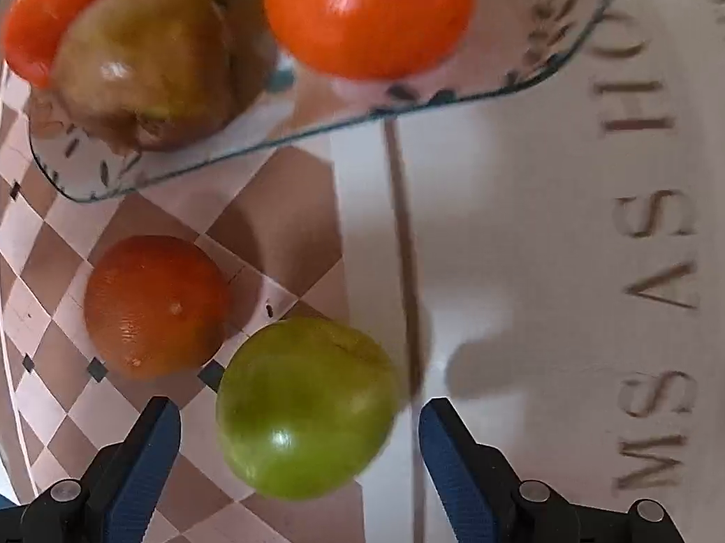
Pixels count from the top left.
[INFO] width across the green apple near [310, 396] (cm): 4.9
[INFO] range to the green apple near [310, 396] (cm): 10.7
